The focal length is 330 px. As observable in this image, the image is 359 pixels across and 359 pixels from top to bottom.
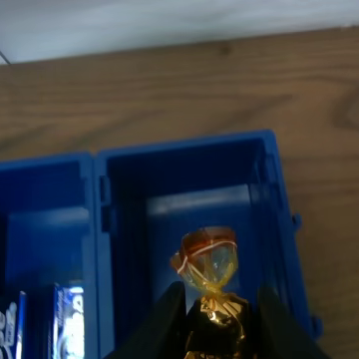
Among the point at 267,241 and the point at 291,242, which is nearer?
the point at 291,242

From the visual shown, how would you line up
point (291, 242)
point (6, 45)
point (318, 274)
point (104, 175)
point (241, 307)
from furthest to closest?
point (6, 45) > point (318, 274) > point (104, 175) > point (291, 242) > point (241, 307)

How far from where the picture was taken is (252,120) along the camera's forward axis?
0.893ft

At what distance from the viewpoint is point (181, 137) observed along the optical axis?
0.273 m

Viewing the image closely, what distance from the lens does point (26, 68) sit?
1.006 ft

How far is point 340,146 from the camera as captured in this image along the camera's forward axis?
0.844 feet

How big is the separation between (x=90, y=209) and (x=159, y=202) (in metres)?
0.083

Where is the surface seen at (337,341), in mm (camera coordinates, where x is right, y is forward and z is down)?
(110, 213, 114)

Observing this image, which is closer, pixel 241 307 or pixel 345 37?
pixel 241 307

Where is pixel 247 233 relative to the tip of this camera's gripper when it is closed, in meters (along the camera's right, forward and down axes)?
(0.036, 0.139, 0.009)

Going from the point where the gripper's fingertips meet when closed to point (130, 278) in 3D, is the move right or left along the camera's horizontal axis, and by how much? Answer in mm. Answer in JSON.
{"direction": "left", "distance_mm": 42}

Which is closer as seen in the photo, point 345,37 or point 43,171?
point 43,171

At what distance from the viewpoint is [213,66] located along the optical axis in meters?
0.292

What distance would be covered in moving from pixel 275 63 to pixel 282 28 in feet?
0.102

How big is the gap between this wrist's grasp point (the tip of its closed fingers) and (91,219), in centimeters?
9.5

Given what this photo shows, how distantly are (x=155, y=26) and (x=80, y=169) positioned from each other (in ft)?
0.509

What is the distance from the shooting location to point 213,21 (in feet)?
0.891

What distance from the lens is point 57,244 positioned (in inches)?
9.79

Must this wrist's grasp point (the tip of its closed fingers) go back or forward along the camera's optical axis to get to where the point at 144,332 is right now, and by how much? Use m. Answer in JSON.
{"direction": "back", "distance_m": 0.031}

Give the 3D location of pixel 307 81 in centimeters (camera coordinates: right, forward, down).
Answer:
(11.5, 27.9, -8.8)

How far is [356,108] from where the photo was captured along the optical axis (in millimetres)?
267

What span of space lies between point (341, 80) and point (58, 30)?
0.241 m

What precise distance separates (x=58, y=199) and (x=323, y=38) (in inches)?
10.52

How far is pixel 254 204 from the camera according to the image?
228 millimetres

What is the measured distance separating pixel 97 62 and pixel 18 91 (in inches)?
2.76

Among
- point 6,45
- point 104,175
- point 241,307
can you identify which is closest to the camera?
point 241,307

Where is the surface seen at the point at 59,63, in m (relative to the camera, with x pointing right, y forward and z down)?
(-0.104, 0.305, -0.102)
